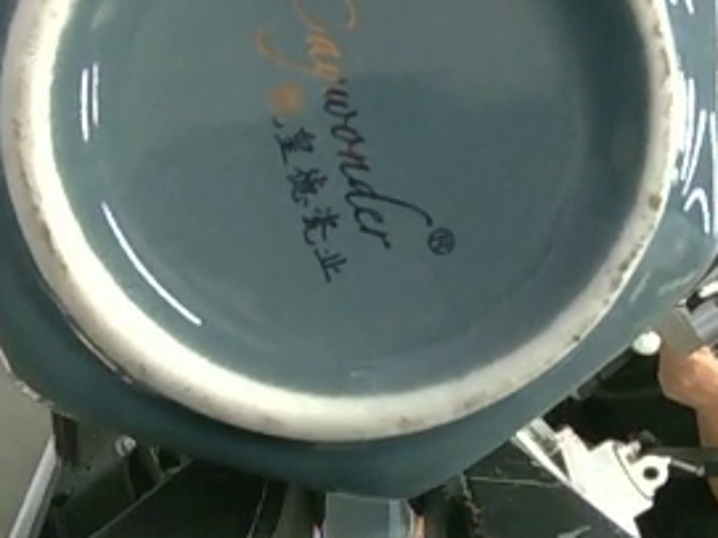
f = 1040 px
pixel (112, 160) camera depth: 2.9in
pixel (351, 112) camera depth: 2.8in
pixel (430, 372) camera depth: 3.1in
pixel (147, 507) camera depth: 3.6in
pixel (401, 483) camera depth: 3.3in
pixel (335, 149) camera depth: 2.9in
